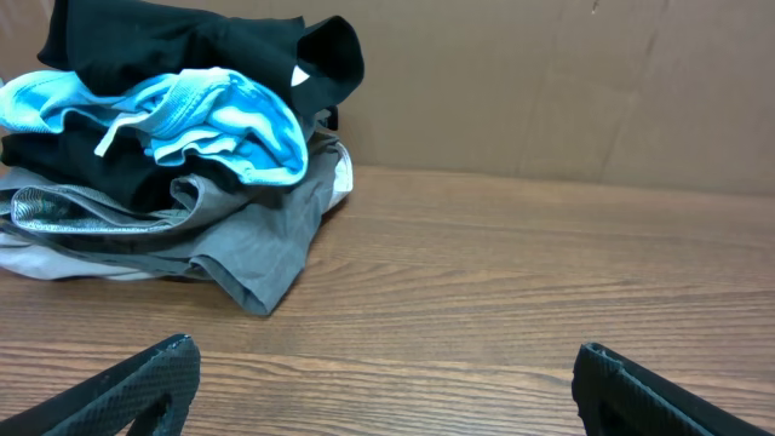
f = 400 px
According to the camera on the gripper, do we move up or down to point at the black garment seen at (122, 41)?
Up.
According to the camera on the gripper, do we move up or down to point at the blue garment seen at (202, 113)?
Up.
need to line the fingers up with the blue garment seen at (202, 113), which way, left or right?
Left.
Which of the two, the grey garment seen at (246, 253) or the cloth seen at (33, 260), is closer to the fingers of the gripper?
The grey garment.
How far forward must the end effector still travel before its fingertips come level with the black garment seen at (122, 41)?
About 23.1 centimetres.
Which way, and how far, should the hand shift sideways to be centered on the black garment seen at (122, 41)?
Left 18.8 centimetres.
Approach-axis distance from fingertips to the blue garment seen at (202, 113), please.
About 21.4 centimetres.
